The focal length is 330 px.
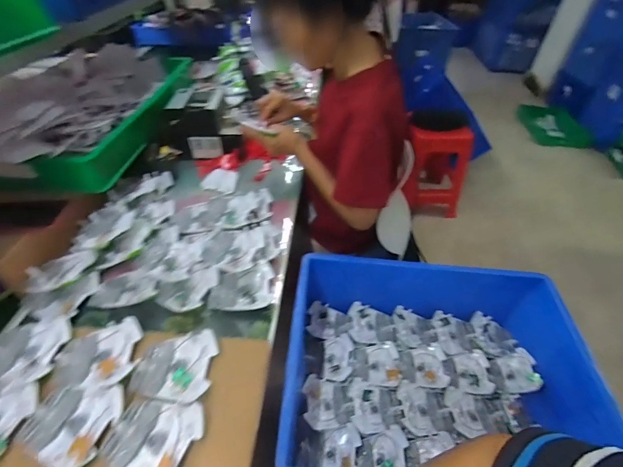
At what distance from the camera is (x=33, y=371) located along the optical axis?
0.47 metres

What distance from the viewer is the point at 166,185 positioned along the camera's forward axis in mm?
788

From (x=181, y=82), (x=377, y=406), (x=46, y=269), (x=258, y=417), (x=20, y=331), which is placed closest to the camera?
(x=258, y=417)

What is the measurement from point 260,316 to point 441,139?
4.802ft

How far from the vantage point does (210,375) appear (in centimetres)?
48.1

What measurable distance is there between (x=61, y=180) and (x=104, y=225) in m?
0.11

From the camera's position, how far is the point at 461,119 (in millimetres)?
1550

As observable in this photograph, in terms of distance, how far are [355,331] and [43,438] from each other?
572mm

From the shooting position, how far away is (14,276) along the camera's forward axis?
548 millimetres

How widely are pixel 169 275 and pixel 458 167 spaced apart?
1499 mm

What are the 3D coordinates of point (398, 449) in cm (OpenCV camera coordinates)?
(15.6, 38.7, 59.7)

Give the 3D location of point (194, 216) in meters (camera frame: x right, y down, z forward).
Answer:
(-0.254, -0.036, 0.722)

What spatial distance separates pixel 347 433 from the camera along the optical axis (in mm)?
628

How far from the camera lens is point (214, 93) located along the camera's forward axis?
2.863 feet

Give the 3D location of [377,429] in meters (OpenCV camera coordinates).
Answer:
(0.123, 0.369, 0.624)

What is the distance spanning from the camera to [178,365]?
1.607ft

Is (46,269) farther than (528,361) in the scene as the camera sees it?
No

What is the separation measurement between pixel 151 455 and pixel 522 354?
72.2cm

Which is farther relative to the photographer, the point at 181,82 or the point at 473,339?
the point at 181,82

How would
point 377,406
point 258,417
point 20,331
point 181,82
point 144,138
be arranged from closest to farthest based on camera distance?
1. point 258,417
2. point 20,331
3. point 377,406
4. point 144,138
5. point 181,82

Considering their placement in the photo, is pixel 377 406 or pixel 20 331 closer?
pixel 20 331

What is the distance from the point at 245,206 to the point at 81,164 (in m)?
0.30

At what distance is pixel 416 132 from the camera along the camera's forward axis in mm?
1759
